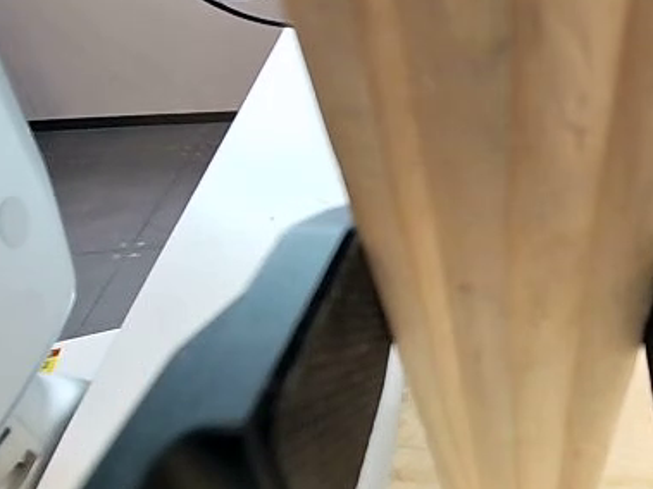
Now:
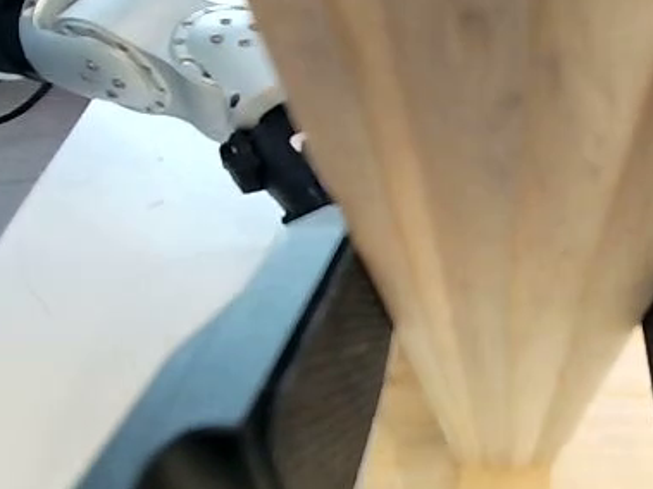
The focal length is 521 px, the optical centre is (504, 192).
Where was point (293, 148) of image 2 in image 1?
hidden
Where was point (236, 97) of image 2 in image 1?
hidden
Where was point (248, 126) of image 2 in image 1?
hidden
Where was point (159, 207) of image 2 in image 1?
hidden
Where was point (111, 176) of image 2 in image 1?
[232, 232]
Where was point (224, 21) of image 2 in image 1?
hidden
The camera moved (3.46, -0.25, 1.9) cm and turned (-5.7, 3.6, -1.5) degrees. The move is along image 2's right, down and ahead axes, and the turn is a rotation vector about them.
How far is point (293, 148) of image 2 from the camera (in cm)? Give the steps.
Match in image 1: hidden, so can't triangulate
Depth ≈ 23.2 cm
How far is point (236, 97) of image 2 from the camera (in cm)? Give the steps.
Match in image 1: hidden, so can't triangulate
Depth ≈ 23.0 cm
